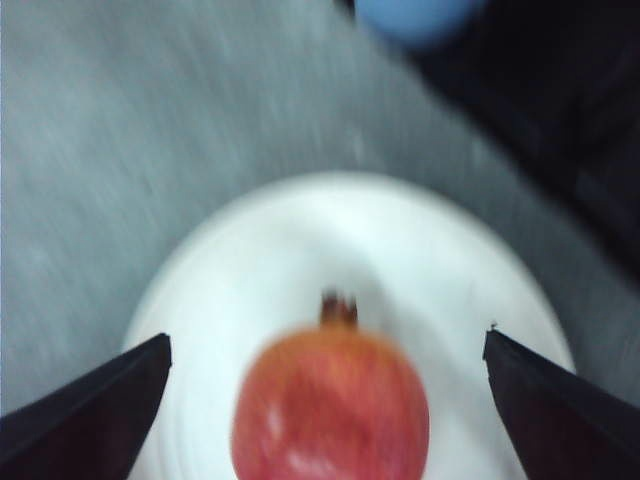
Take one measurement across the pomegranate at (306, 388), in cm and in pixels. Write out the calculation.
Actual size ≈ 6.7 cm
Edges: (241, 388), (423, 388)
Size in pixels = 423 - 241 = 182 px
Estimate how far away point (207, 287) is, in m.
0.230
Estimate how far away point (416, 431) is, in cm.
15.3
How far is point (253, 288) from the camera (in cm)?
23.2
